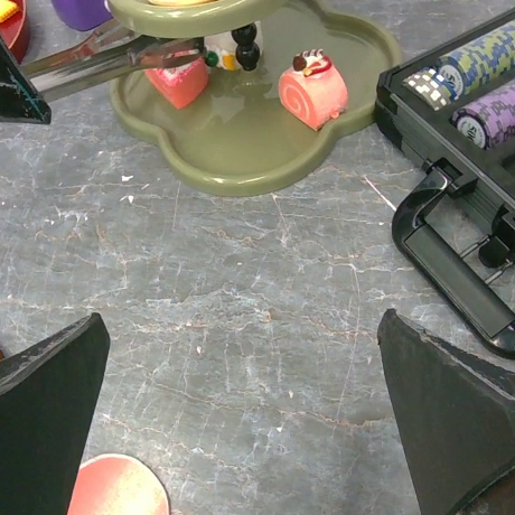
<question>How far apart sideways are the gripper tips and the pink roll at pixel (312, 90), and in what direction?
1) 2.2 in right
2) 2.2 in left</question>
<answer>1</answer>
